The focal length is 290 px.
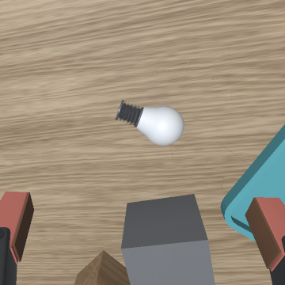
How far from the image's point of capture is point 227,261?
0.278m

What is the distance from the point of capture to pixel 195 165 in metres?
0.247

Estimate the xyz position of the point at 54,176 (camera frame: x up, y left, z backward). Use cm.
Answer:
(-3.1, 8.0, -25.3)

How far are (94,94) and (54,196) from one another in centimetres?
10.4

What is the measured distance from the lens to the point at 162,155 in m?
0.245

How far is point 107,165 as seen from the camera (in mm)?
249

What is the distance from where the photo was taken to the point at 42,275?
29.1cm

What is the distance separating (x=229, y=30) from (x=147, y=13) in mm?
60

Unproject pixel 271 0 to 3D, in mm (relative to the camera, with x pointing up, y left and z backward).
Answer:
(95, -85, -208)

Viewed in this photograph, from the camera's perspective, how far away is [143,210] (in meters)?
0.245

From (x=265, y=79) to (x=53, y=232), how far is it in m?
0.226

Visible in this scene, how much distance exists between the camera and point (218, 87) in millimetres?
227

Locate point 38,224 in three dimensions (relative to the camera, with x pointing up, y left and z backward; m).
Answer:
(-0.080, 0.101, -0.271)

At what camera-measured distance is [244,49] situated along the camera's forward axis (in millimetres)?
218

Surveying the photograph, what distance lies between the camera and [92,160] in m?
0.248
